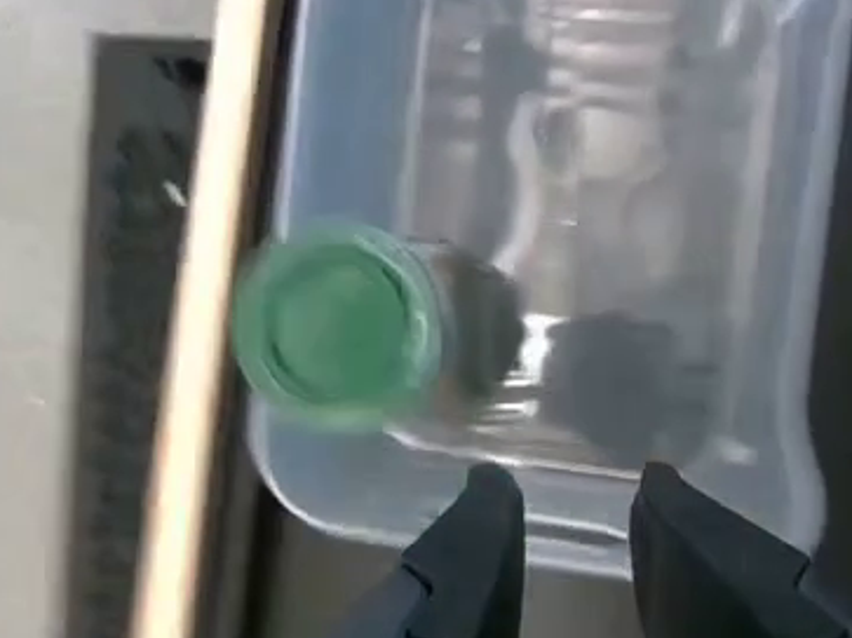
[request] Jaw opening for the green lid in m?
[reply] ~0.041 m
